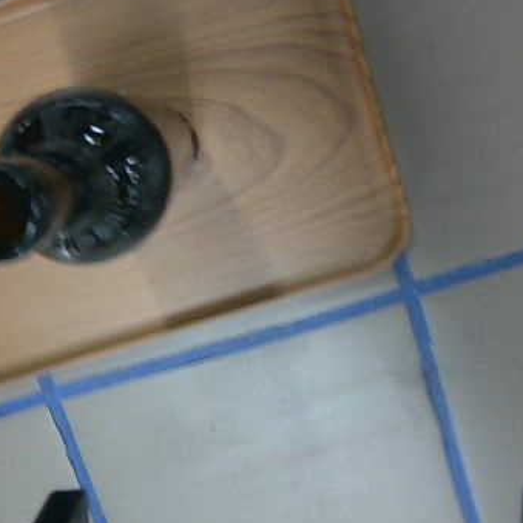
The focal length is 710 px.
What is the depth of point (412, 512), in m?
0.486
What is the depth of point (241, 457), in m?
0.480
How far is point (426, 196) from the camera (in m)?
0.441
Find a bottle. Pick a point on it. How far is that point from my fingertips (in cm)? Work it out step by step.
Where the fingertips would meet: pixel (300, 505), depth ~ 16.0 cm
Bottle: pixel (77, 181), depth ~ 23.7 cm
Ahead = object depth - fingertip depth = 23.7 - 16.0 = 7.7 cm
Right of the fingertips ~ -6.8 cm
Down from the fingertips ~ -8.0 cm
Distance = sqrt(ahead**2 + right**2 + down**2) = sqrt(7.7**2 + (-6.8)**2 + (-8.0)**2) = 13.0 cm
